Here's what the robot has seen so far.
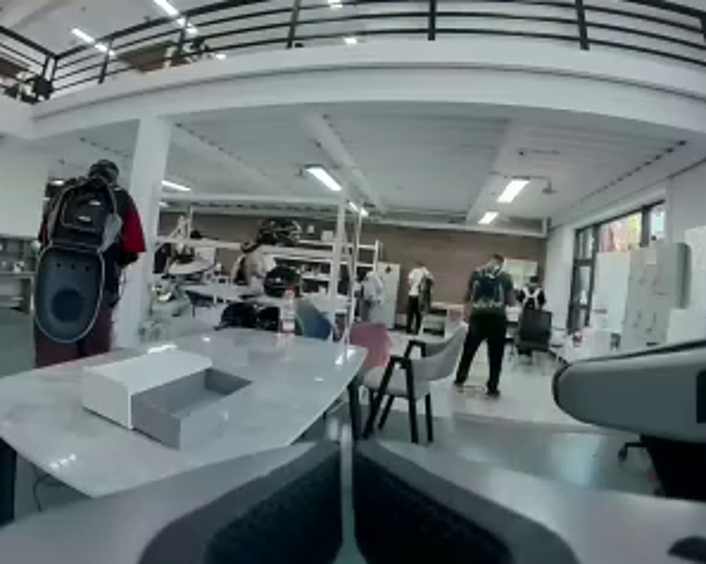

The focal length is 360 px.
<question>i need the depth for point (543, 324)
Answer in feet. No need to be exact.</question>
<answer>Approximately 17 feet</answer>
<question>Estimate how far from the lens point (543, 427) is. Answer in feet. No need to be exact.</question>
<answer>Approximately 9 feet</answer>
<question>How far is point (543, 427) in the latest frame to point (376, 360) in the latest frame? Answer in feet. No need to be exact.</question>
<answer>Approximately 5 feet</answer>
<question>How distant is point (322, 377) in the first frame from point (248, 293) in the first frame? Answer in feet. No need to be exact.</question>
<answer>Approximately 7 feet</answer>
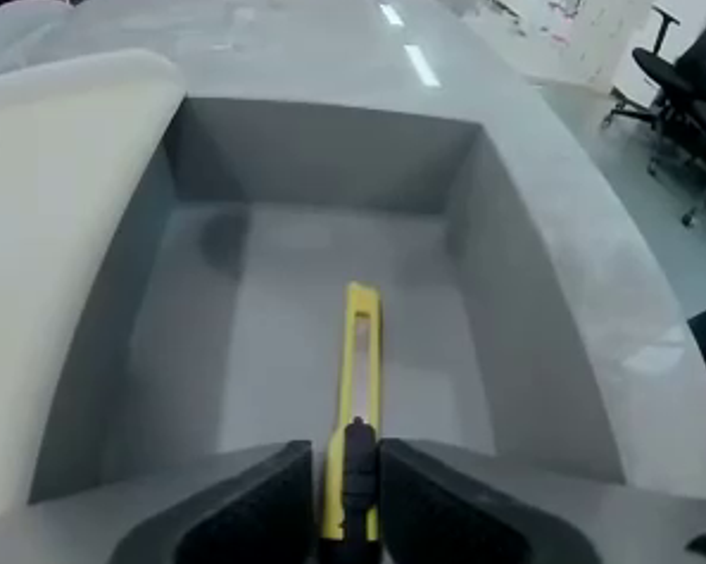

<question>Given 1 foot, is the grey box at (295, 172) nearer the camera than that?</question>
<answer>Yes</answer>
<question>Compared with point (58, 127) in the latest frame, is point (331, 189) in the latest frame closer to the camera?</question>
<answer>No</answer>
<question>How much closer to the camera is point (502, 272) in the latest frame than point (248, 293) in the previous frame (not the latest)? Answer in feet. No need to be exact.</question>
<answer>10 feet</answer>
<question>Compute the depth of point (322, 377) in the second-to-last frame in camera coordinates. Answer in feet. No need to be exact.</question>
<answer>Approximately 3 feet</answer>
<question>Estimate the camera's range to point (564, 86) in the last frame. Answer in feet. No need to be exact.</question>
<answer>Approximately 8 feet</answer>
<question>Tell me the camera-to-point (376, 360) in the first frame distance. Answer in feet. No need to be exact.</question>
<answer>Approximately 11 feet</answer>
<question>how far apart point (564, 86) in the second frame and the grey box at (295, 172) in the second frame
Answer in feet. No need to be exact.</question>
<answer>Approximately 10 feet</answer>
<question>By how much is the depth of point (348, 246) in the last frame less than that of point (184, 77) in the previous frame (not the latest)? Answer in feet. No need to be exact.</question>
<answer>9 feet</answer>
